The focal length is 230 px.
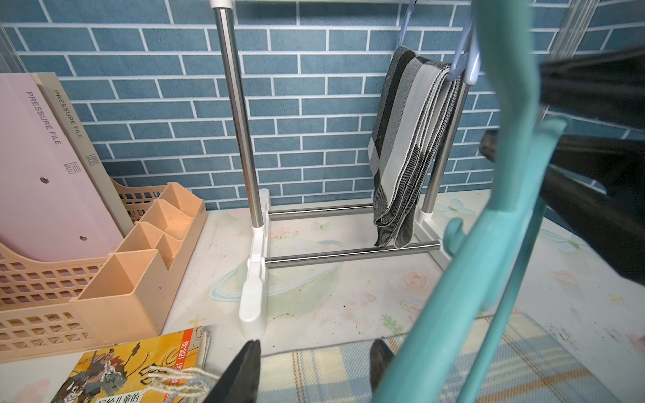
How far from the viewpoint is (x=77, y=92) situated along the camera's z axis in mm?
482

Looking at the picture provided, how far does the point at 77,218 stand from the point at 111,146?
0.305m

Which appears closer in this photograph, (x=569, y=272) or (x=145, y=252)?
(x=145, y=252)

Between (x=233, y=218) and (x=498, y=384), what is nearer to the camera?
(x=498, y=384)

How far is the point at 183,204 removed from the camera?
55.5 cm

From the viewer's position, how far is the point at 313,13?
1.523 feet

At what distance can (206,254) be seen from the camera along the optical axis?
1.523 ft

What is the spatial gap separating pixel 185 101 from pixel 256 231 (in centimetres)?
32.9

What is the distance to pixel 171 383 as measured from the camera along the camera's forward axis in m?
0.264

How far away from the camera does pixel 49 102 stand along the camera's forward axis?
0.916ft

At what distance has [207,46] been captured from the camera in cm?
46.6

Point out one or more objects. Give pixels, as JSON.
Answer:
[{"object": "hanger", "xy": [471, 279]}]

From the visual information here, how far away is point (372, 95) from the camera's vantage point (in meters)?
0.557

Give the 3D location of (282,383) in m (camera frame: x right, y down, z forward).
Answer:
(-0.038, 0.182, 0.263)

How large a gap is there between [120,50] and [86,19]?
0.059 m

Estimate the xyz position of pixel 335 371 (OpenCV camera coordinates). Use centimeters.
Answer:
(2.5, 17.6, 27.3)

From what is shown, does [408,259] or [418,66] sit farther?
[408,259]

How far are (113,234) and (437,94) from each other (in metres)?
0.510
